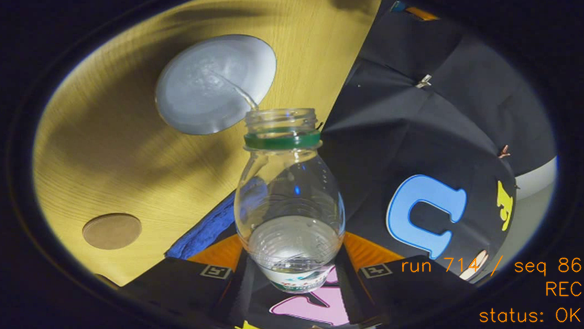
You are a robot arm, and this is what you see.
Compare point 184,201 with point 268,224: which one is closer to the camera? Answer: point 268,224
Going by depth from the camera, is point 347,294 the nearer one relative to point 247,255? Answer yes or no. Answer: yes
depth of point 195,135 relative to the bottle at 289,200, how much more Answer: 9.8 cm
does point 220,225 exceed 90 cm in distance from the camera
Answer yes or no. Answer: no
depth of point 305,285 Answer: 9.6 cm
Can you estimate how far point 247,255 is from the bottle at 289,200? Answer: 5.8 cm
